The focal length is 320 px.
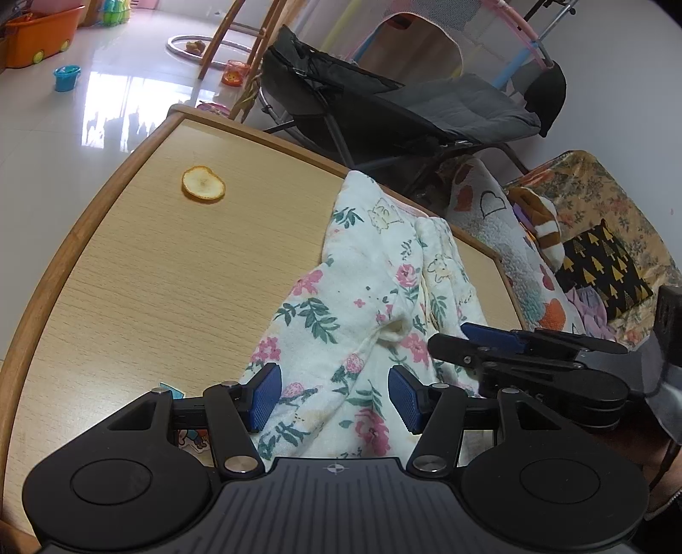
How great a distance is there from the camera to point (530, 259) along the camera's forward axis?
0.87 m

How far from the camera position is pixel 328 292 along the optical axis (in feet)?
0.63

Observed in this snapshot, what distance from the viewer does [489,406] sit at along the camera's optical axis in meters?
0.09

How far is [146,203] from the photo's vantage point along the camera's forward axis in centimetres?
18.6

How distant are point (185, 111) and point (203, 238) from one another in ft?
0.59

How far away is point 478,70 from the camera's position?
0.98 meters

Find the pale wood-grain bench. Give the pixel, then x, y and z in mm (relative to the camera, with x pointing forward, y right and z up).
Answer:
(141, 273), at (159, -113, 13)

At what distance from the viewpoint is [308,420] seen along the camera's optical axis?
15.0cm

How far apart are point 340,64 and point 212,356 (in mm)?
1154

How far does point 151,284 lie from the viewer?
0.521ft

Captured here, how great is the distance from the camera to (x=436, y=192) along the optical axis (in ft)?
4.03

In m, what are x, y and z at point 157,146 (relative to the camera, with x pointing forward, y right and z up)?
(0.222, -0.156, 0.129)

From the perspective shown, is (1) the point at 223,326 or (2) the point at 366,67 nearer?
(1) the point at 223,326

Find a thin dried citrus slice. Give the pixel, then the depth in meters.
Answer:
(203,183), 0.220 meters

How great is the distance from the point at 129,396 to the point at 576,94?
2.10m

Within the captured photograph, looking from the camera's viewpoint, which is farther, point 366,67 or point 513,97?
point 366,67

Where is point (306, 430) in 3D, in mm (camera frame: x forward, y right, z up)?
(147, -16, -66)

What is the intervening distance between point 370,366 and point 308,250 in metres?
0.10

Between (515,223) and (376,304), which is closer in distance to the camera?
(376,304)
